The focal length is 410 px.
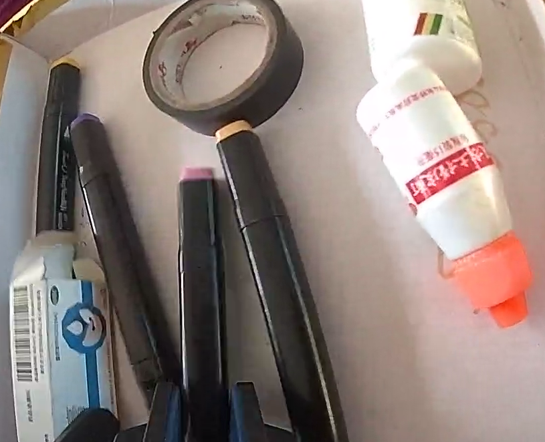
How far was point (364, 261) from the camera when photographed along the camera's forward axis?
11.0cm

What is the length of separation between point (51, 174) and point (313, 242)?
0.105m

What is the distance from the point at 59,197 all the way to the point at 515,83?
16.3 centimetres

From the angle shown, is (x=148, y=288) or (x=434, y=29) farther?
(x=148, y=288)

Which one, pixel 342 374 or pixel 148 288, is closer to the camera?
pixel 342 374

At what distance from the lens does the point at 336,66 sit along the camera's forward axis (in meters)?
0.123

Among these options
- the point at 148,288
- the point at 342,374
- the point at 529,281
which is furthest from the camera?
the point at 148,288

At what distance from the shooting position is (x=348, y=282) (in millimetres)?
111

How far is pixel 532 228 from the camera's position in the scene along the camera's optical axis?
95mm

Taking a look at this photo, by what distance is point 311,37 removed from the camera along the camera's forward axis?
12.7 cm

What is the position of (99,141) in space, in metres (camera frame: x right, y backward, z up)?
(-0.063, -0.144, 0.032)

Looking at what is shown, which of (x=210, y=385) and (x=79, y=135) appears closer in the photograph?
(x=210, y=385)

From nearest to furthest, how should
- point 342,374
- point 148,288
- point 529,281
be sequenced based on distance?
point 529,281 < point 342,374 < point 148,288

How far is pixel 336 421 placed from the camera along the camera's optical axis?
0.097m

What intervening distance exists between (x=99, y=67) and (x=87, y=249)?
84 mm

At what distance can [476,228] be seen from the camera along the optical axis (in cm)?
8.8

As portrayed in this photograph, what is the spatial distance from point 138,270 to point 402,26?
4.27 inches

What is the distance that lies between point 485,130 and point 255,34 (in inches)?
3.17

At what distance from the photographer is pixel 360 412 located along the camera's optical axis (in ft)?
0.336

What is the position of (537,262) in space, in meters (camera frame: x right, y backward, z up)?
(0.071, -0.093, -0.007)

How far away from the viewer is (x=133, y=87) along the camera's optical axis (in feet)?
0.501

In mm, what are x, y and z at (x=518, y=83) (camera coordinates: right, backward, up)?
(73, -101, 43)

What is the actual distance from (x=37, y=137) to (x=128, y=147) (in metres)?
0.062
